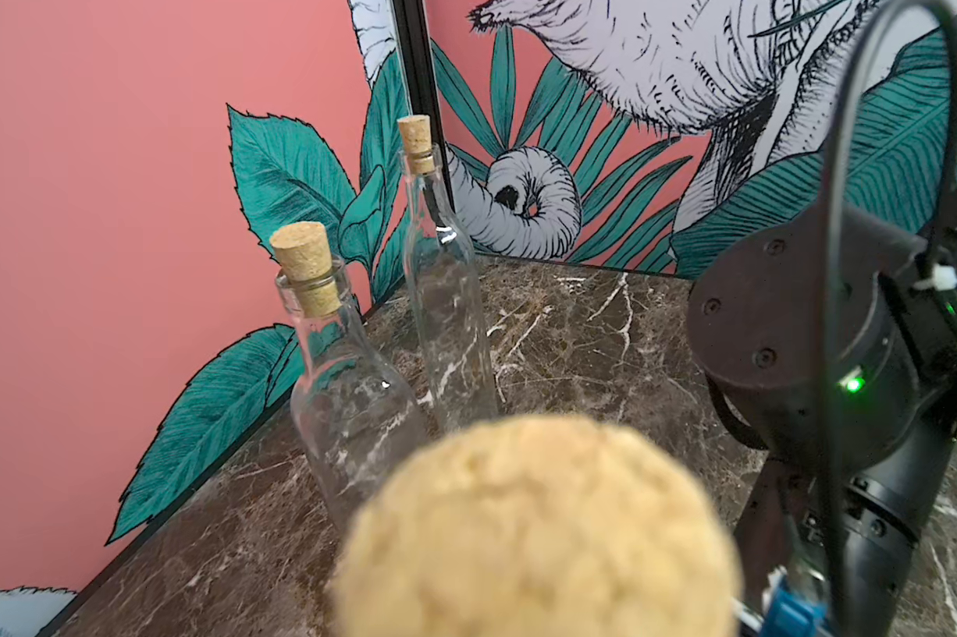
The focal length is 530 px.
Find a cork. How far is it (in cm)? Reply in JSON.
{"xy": [414, 125], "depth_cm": 36.0}
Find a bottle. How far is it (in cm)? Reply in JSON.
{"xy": [439, 248], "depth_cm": 39.2}
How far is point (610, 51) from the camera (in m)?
0.67
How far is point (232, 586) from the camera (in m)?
0.39
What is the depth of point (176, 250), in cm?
47.2
